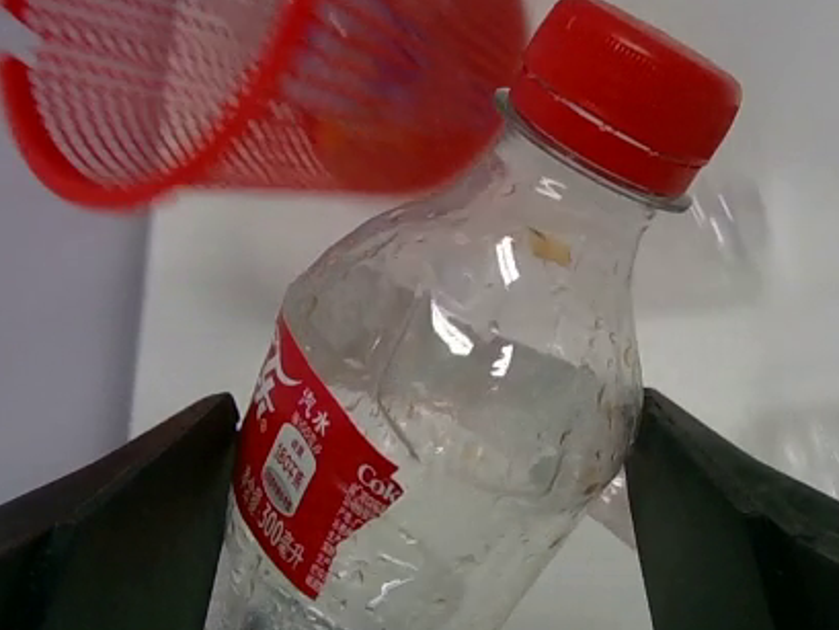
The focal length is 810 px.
width of the red cap @ (616,93) (millimeters)? No need to be exact.

about 20 mm

Let me know the depth of the red cap @ (616,93). Measure in millimeters. No need to be exact.

about 109 mm

Estimate the physical length of the red cap @ (616,93) from the picture. Measure in millimeters. No need to be exact.

about 31 mm

